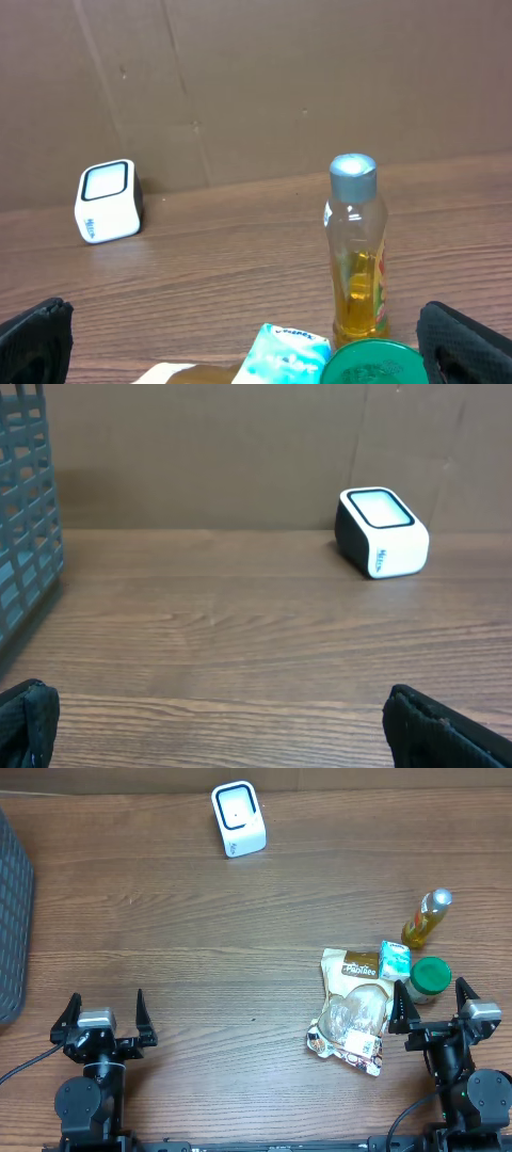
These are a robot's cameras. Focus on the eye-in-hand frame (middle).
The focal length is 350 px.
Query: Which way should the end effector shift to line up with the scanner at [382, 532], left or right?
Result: right
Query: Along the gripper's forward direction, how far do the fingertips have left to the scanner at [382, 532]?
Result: roughly 35.4 centimeters
